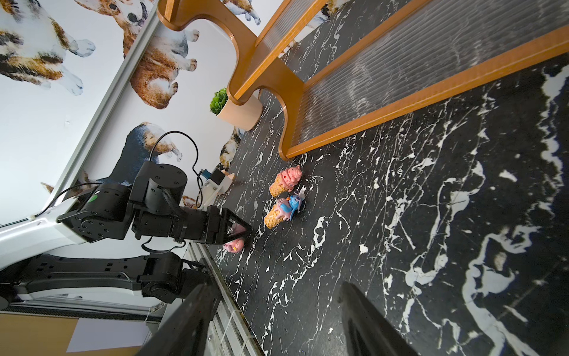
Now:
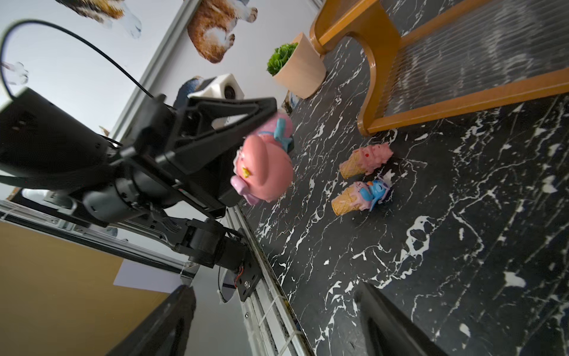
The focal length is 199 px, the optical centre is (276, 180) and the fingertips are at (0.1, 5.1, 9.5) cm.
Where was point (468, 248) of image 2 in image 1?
[344, 234]
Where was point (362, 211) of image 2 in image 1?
[287, 221]
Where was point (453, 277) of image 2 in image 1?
[337, 257]
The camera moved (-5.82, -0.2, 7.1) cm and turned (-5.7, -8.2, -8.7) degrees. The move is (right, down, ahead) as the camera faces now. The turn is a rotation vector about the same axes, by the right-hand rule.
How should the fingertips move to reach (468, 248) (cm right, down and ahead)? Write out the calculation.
Same point in image 1: (344, 234)
Lens distortion: small
Corrected for the turn = (344, 234) rotated by (5.7, 8.2, 8.7) degrees = (367, 228)
Parallax in x = 367 − 468 = -101 px
Pixels from centre = 367 − 276 = 91 px
Depth = (focal length × move right − pixels from centre × move ahead) / parallax = (199 × (-5.82) − 91 × 7.1) / (-101) = (-1158.18 − 646.1) / (-101) = -1804.28 / (-101) = 17.9 cm
Right of the camera ≈ 17.4 cm
Down from the camera ≈ 5.7 cm
From the fingertips = (right, down, depth) − fingertips = (17.4, 5.7, 17.9) − (0.1, 5.1, 9.5) = (17.3, 0.6, 8.4) cm
Would closing now pinch that exact spot? no
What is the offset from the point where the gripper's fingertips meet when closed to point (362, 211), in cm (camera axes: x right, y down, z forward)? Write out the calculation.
Same point in image 1: (287, 221)
Lens distortion: small
Corrected for the turn = (287, 221) rotated by (5.7, 8.2, 8.7) degrees = (311, 205)
Parallax in x = 311 − 362 = -51 px
Pixels from centre = 311 − 276 = 35 px
Depth = (focal length × move right − pixels from centre × move ahead) / parallax = (199 × (-5.82) − 35 × 7.1) / (-51) = (-1158.18 − 248.5) / (-51) = -1406.68 / (-51) = 27.6 cm
Right of the camera ≈ 12.0 cm
Down from the camera ≈ 4.0 cm
From the fingertips = (right, down, depth) − fingertips = (12.0, 4.0, 27.6) − (0.1, 5.1, 9.5) = (11.9, -1.1, 18.1) cm
Would closing now pinch that exact spot? no
